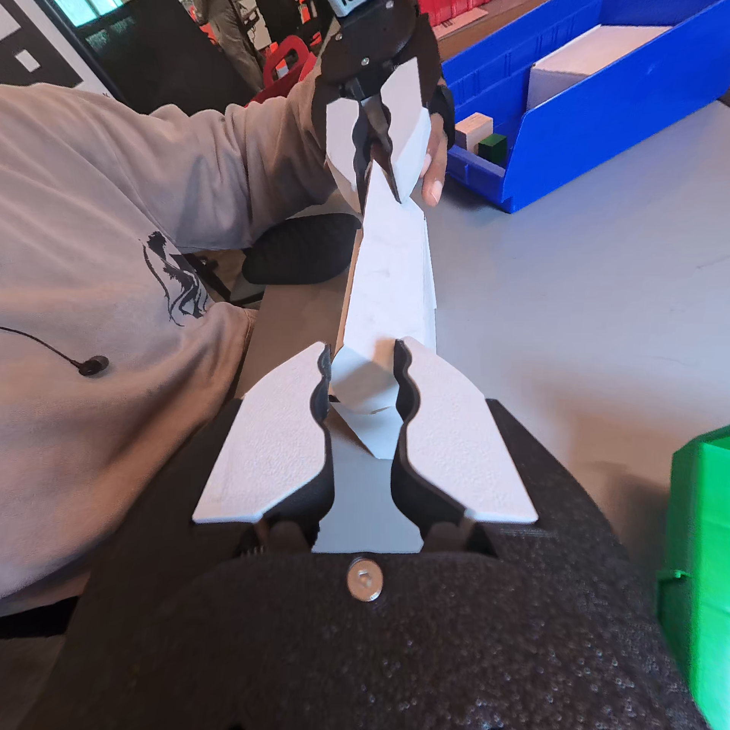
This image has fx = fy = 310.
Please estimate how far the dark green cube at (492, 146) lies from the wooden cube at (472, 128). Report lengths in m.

Straight line: 0.040 m.

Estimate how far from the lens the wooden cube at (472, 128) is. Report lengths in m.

It's roughly 0.400 m from the lens.

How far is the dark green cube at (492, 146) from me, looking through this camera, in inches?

Estimated at 15.2 in.

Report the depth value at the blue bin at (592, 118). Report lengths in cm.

Somewhere near 29.3 cm.

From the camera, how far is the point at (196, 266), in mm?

It's about 792 mm away.

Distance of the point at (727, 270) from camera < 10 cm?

No

